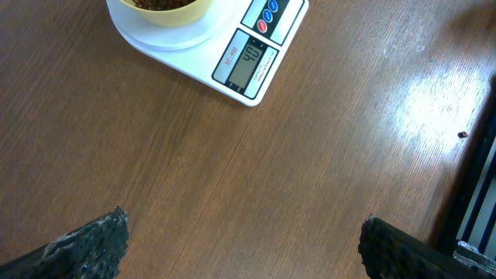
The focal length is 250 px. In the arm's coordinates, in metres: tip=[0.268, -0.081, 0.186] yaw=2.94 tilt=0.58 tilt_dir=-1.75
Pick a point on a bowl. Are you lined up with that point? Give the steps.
Bowl: pixel (180, 16)
Spot straight below the gripper: (249, 189)
Offset right in the image ~ -0.068 m
Offset up in the image ~ 0.168 m
Image right, in the arm's axes = (cos(yaw), sin(yaw)) = (cos(2.94), sin(2.94)) = (-0.980, 0.200)
Image up, in the arm's axes = (-sin(yaw), cos(yaw)) = (-0.200, -0.980)
Move = offset right * image right + offset up * image up = -0.068 * (-0.980, 0.200) + 0.168 * (-0.200, -0.980) = (0.033, -0.178) m
Target = tip + move = (0.268, -0.081) + (0.033, -0.178) = (0.301, -0.259) m
Distance to move = sqrt(0.033**2 + (-0.178)**2) = 0.181 m
Lined up (within 0.02 m)? 0.181 >= 0.02, so no
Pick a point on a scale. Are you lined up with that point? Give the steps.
Scale: pixel (226, 49)
Spot straight below the gripper: (249, 189)
Offset right in the image ~ -0.027 m
Offset up in the image ~ 0.158 m
Image right, in the arm's axes = (cos(yaw), sin(yaw)) = (cos(2.94), sin(2.94)) = (-0.980, 0.200)
Image up, in the arm's axes = (-sin(yaw), cos(yaw)) = (-0.200, -0.980)
Move = offset right * image right + offset up * image up = -0.027 * (-0.980, 0.200) + 0.158 * (-0.200, -0.980) = (-0.005, -0.160) m
Target = tip + move = (0.268, -0.081) + (-0.005, -0.160) = (0.263, -0.241) m
Distance to move = sqrt((-0.005)**2 + (-0.160)**2) = 0.160 m
Lined up (within 0.02 m)? 0.160 >= 0.02, so no
